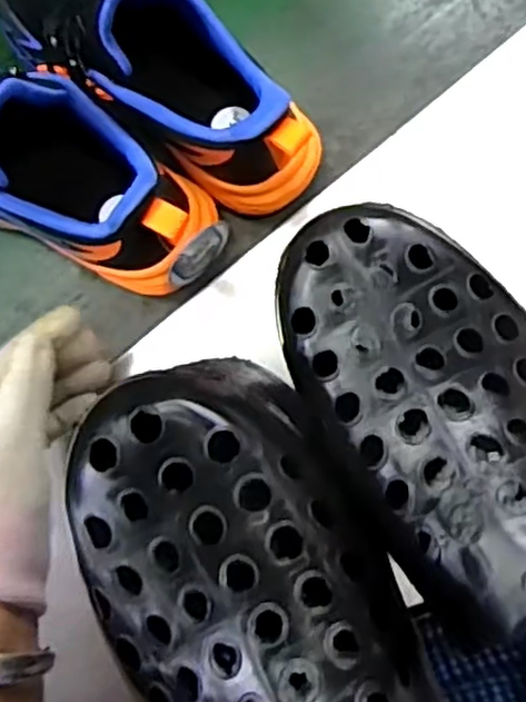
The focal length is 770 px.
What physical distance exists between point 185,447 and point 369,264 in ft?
0.276

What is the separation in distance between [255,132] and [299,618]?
0.257 meters

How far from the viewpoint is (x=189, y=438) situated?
0.756 ft

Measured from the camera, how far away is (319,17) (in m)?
0.517

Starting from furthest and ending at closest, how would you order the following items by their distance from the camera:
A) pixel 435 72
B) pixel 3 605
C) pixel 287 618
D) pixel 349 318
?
pixel 435 72
pixel 3 605
pixel 349 318
pixel 287 618

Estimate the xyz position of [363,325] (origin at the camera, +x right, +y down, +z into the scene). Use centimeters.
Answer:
(3.3, -0.9, 25.2)

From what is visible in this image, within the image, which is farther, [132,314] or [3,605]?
[132,314]

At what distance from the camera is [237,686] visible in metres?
0.222

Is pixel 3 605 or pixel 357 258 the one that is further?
pixel 3 605

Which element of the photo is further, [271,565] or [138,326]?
[138,326]

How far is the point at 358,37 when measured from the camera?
510 mm

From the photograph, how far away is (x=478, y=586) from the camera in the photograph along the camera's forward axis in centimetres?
21.5

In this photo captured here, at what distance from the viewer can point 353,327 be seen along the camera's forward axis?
0.829 feet

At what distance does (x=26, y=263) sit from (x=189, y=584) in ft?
1.189

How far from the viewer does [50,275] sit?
20.87 inches

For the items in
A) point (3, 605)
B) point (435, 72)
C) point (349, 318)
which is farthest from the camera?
point (435, 72)

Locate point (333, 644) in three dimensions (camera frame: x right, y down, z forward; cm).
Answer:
(1.9, 7.7, 21.8)

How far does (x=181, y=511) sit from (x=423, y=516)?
0.069 meters

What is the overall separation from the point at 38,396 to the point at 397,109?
0.957ft

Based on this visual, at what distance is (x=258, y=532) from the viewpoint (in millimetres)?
227

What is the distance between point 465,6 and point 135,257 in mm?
288

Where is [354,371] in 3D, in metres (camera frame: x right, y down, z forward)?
(0.030, 0.006, 0.250)

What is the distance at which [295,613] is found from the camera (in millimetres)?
221
